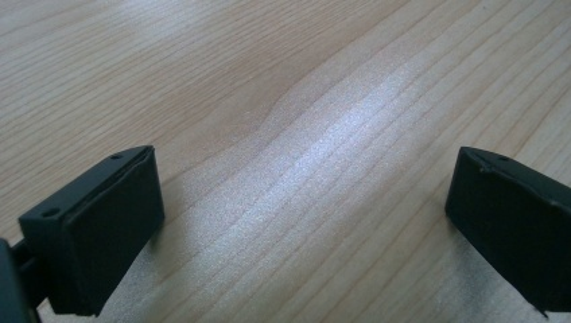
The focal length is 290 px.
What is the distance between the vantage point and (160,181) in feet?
0.326

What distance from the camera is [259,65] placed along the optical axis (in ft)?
0.390

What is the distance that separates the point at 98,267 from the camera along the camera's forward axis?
0.202ft

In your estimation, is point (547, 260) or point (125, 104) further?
point (125, 104)

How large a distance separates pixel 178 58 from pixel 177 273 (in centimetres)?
8.4

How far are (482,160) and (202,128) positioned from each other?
8.8 centimetres

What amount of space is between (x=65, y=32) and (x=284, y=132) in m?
0.106

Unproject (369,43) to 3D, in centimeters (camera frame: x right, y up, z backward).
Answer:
(3.7, 5.0, -12.4)

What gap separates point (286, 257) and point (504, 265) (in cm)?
5.6

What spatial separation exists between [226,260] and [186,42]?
9.1 centimetres

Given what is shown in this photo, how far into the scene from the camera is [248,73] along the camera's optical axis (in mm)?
117

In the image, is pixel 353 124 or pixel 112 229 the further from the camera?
pixel 353 124

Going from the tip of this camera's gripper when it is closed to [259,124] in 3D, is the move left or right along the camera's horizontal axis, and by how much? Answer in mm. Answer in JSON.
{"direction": "left", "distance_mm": 20}

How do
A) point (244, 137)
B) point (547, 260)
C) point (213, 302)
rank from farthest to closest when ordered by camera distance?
1. point (244, 137)
2. point (213, 302)
3. point (547, 260)

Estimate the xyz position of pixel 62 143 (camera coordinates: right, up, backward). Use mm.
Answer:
(-80, 6, -104)

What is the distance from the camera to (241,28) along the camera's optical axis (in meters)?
0.126

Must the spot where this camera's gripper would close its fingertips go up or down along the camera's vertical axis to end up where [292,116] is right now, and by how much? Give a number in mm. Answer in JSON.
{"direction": "up", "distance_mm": 23}

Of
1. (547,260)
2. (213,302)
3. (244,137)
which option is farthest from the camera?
(244,137)

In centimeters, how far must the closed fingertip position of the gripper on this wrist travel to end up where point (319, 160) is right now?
1.2

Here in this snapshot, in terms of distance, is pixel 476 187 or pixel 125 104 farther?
pixel 125 104

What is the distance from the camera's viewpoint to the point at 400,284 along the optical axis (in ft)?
0.287

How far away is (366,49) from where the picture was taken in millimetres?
123

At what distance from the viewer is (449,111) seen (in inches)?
4.39

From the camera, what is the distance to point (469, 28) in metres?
0.128

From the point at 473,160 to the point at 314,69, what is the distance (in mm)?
68

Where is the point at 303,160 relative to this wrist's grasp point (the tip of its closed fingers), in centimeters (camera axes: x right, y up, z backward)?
(-0.4, 0.7, 1.0)

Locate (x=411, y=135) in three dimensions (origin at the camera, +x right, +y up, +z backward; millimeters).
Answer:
(47, 9, -107)
